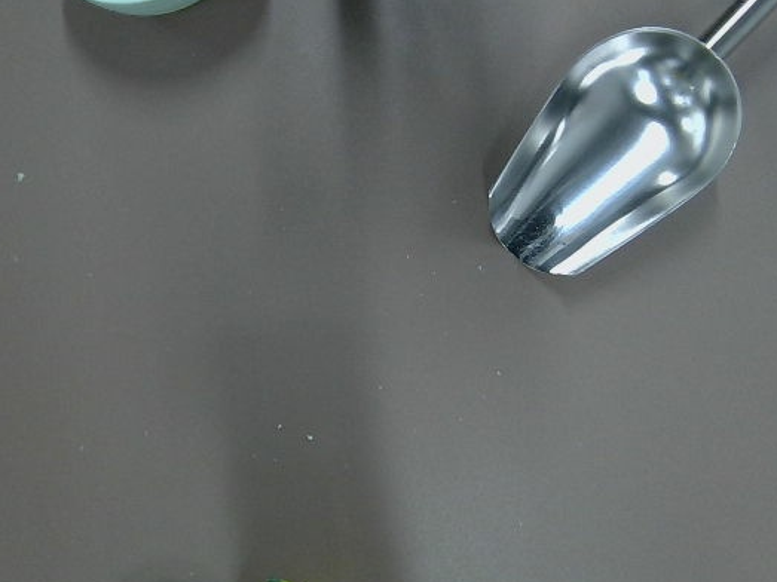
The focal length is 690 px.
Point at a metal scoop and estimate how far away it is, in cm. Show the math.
Location: (636, 129)
Edges: (636, 30), (729, 158)
Size in pixels = sqrt((729 - 636)**2 + (158 - 30)**2) = 158 px
True size ~ 8.7 cm
Distance = focal length * true size / size in pixels = 690 * 8.7 / 158 = 38.0 cm
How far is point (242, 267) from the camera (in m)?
0.42
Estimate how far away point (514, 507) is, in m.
0.40
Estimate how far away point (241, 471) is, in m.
0.41
